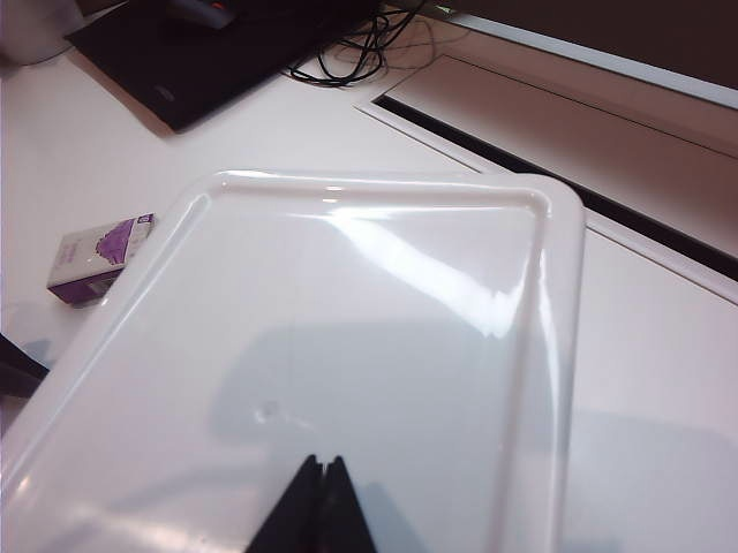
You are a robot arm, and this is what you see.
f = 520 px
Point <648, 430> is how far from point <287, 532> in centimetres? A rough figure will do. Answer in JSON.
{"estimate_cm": 23}
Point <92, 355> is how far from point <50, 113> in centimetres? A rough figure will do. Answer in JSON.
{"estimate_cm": 61}
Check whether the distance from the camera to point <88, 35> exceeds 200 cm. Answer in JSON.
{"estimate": false}
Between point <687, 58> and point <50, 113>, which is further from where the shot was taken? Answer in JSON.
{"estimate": "point <50, 113>"}
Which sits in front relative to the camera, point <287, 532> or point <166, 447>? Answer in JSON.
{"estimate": "point <287, 532>"}
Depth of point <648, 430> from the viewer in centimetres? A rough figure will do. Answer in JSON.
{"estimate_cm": 25}
